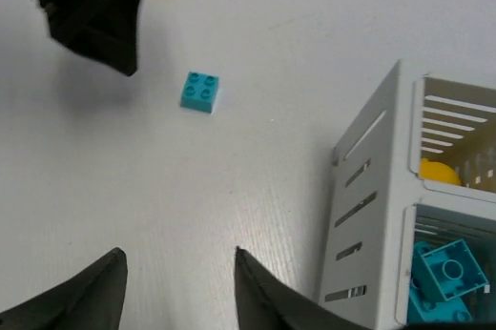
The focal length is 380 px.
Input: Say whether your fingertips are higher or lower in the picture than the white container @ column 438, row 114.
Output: Lower
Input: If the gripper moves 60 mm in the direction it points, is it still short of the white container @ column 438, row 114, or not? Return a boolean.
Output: True
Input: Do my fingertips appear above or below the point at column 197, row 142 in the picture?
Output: Below
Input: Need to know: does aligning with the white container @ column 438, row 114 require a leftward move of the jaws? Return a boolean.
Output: False
